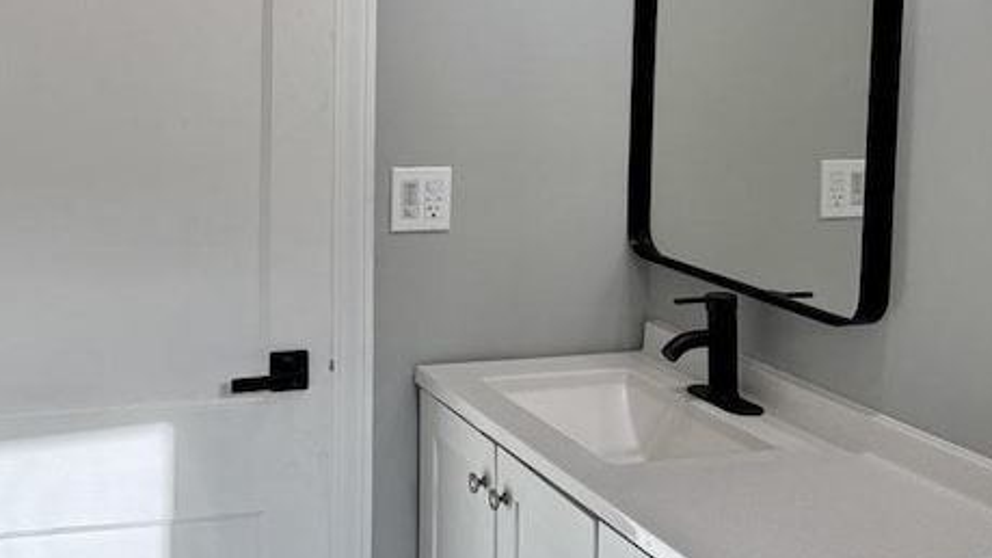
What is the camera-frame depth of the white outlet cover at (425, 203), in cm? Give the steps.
Opposite edges: (421, 165), (421, 233)
Actual size across the line of sight ≈ 12.3 cm
Size in pixels = 233 - 165 = 68 px
Focal length ≈ 1320 px
Depth = focal length · actual size / size in pixels = 1320 · 12.3 / 68 = 238.8 cm
